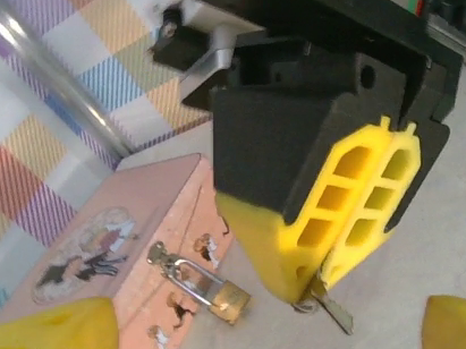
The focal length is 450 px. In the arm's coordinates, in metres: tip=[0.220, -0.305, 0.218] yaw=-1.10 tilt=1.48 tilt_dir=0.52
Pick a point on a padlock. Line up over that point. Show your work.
Padlock: pixel (218, 292)
Going straight down, the gripper lands: below the image
Error right in the image ≈ -0.153 m
Error up in the image ≈ 0.200 m
Image right, in the arm's axes = (cos(yaw), sin(yaw)) = (cos(-1.10), sin(-1.10)) = (0.454, -0.891)
Image up, in the arm's axes = (-sin(yaw), cos(yaw)) = (0.891, 0.454)
Move = error right × image right + error up × image up = -0.153 × (0.454, -0.891) + 0.200 × (0.891, 0.454) = (0.109, 0.227) m
New position = tip + move = (0.220, -0.305) + (0.109, 0.227) = (0.329, -0.078) m
Distance to move = √(0.109² + 0.227²) = 0.252 m
Lined up before the move (within 0.02 m)? 0.252 ≥ 0.02, so no
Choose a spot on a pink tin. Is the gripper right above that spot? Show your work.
Pink tin: pixel (96, 261)
Going straight down, the gripper lands: below the image
Error right in the image ≈ -0.250 m
Error up in the image ≈ 0.236 m
Image right, in the arm's axes = (cos(yaw), sin(yaw)) = (cos(-1.10), sin(-1.10)) = (0.454, -0.891)
Image up, in the arm's axes = (-sin(yaw), cos(yaw)) = (0.891, 0.454)
Move = error right × image right + error up × image up = -0.250 × (0.454, -0.891) + 0.236 × (0.891, 0.454) = (0.097, 0.330) m
New position = tip + move = (0.220, -0.305) + (0.097, 0.330) = (0.317, 0.025) m
Distance to move = √(0.097² + 0.330²) = 0.344 m
Lined up (within 0.02 m)? 0.344 ≥ 0.02, so no
